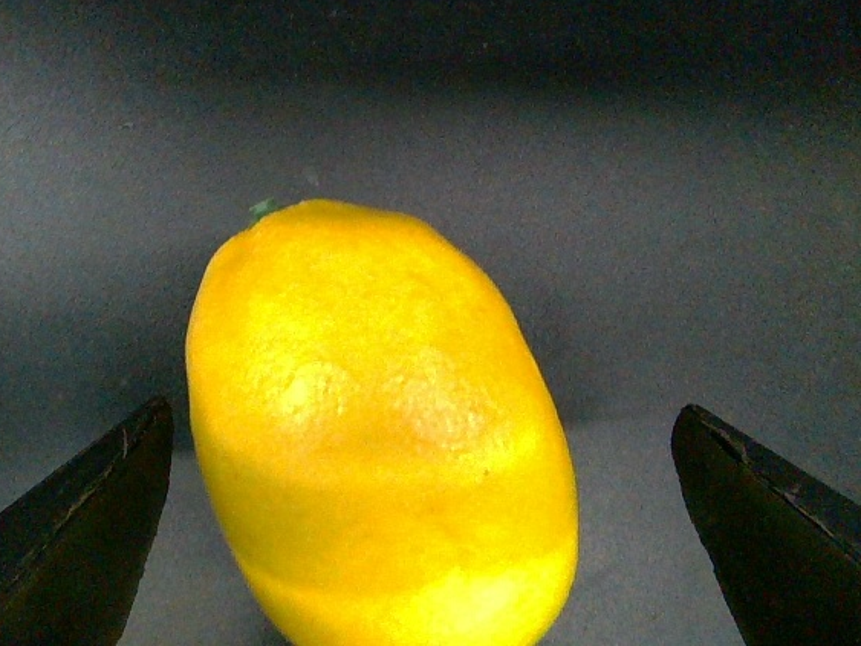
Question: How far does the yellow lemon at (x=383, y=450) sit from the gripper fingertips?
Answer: About 2.5 centimetres.

